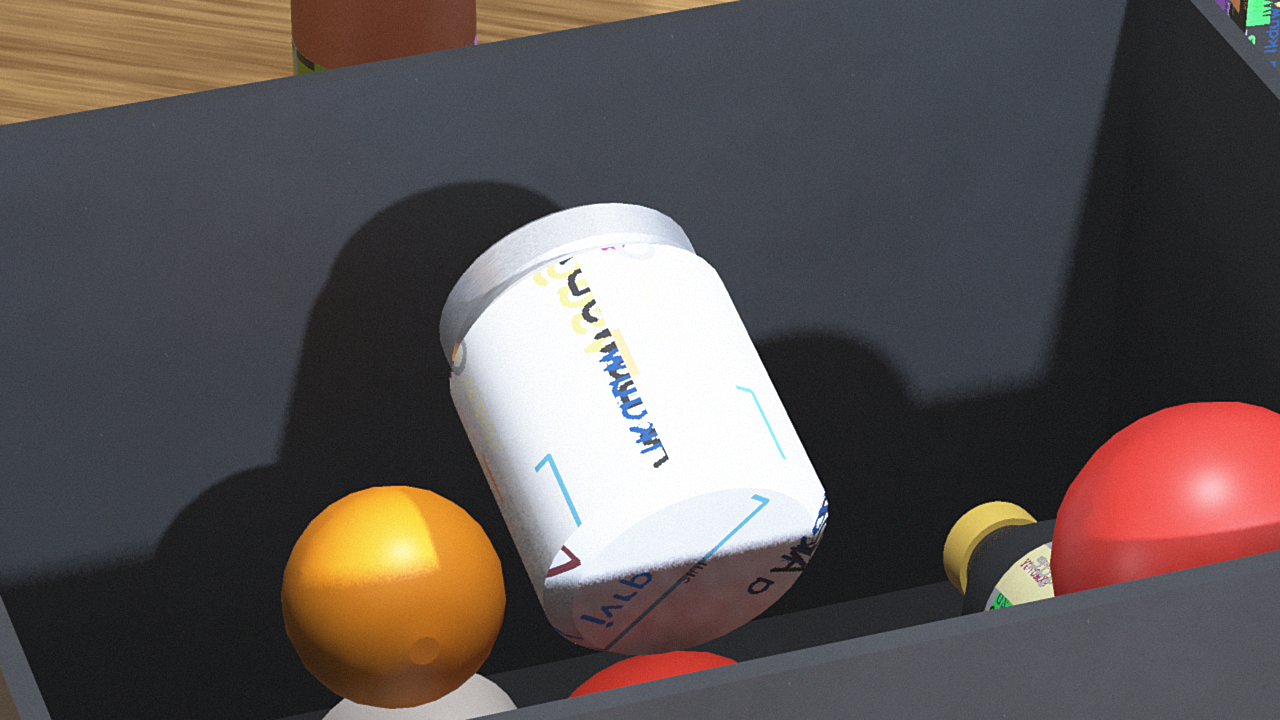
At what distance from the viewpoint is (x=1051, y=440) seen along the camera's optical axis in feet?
5.053

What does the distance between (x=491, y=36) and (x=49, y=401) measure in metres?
0.470

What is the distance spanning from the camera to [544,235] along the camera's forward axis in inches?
52.57

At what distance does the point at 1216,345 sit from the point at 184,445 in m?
0.301

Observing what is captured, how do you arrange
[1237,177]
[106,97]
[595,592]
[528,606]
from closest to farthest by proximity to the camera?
[595,592]
[1237,177]
[528,606]
[106,97]

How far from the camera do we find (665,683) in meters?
1.154

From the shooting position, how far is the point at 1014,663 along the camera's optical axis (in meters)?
1.181

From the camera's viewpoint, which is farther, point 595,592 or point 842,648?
point 595,592

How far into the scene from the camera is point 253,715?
149.2 centimetres

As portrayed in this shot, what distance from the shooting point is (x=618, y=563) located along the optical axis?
4.250 ft

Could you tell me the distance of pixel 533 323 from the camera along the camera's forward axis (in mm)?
1319

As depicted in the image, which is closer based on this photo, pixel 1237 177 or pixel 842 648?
pixel 842 648

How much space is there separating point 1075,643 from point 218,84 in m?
0.700

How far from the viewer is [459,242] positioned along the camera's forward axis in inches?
56.13

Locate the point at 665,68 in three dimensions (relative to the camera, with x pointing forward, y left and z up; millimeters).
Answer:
(1418, -7, 83)

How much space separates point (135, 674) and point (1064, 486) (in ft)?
0.976

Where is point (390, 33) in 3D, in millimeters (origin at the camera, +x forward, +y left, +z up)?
(1583, 79, 104)
